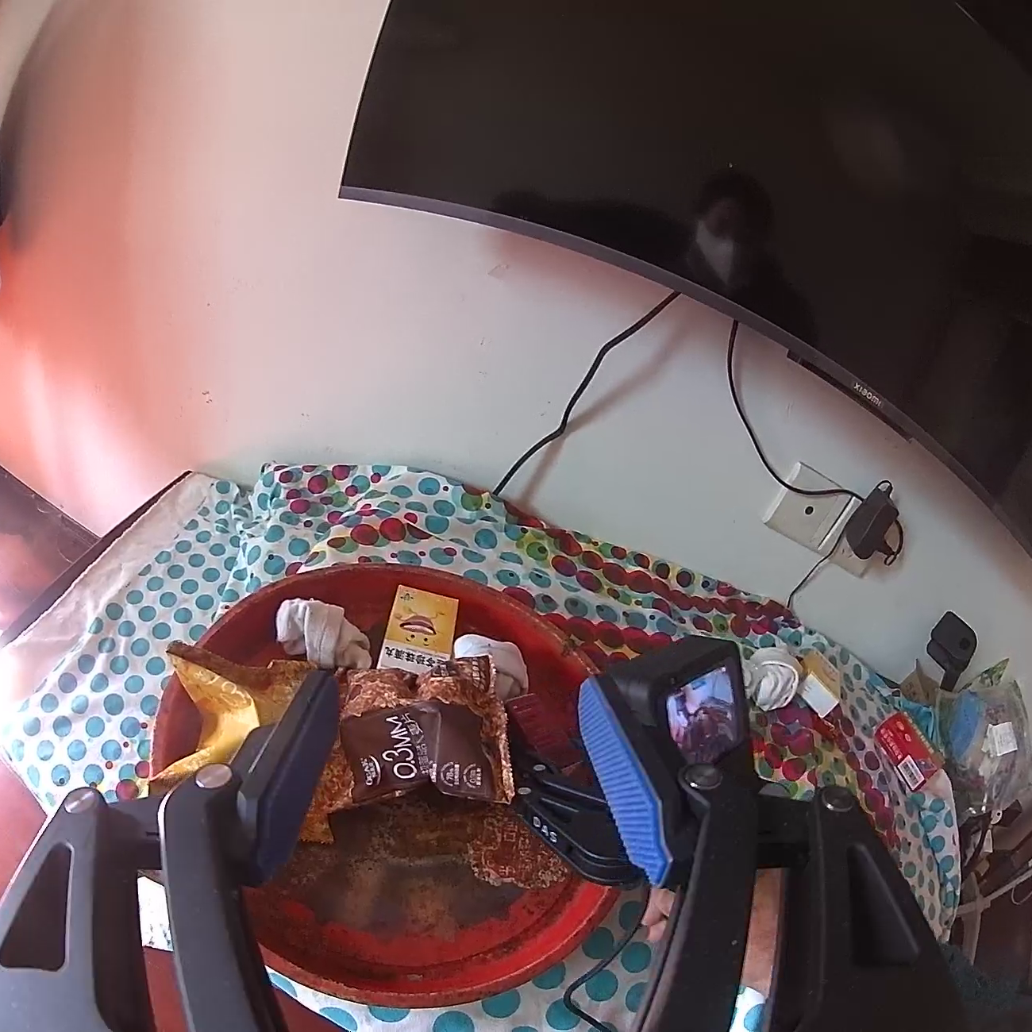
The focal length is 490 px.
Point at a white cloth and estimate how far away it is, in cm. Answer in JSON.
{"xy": [313, 629], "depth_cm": 32.6}
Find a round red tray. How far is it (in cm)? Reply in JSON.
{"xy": [384, 929], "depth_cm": 22.1}
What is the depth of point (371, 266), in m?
0.453
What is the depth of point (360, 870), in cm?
24.8
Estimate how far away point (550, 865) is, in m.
0.274
